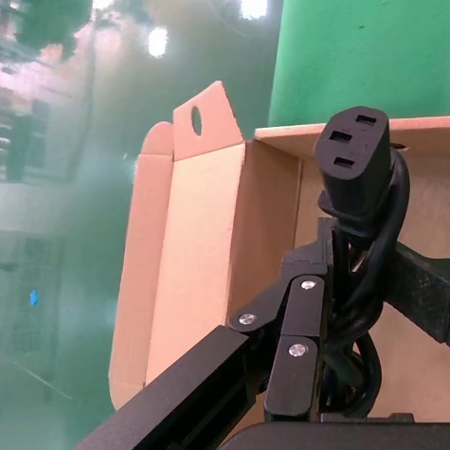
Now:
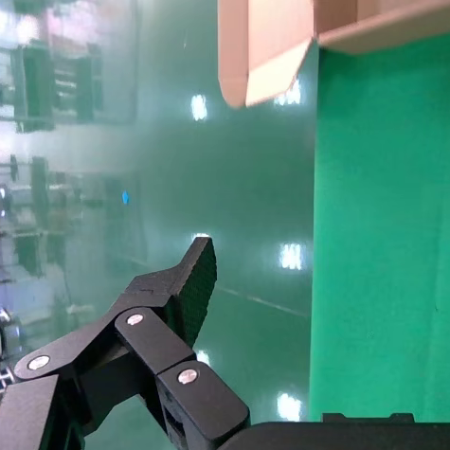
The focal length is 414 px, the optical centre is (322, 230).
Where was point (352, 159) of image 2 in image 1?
out of view
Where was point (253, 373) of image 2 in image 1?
out of view
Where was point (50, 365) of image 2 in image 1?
on the gripper
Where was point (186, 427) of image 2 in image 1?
on the gripper
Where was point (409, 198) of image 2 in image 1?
out of view
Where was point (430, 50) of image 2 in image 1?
out of view
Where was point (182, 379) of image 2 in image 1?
on the gripper
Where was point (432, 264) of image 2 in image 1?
out of view
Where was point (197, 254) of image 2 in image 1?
on the gripper
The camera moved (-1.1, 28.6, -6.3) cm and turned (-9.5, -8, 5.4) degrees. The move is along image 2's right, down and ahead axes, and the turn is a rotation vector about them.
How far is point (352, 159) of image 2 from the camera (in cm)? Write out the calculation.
Match in image 1: out of view, so can't triangulate
Estimated depth ≈ 40.7 cm
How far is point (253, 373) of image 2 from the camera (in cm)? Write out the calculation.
Match in image 1: out of view, so can't triangulate
Estimated depth ≈ 67.2 cm
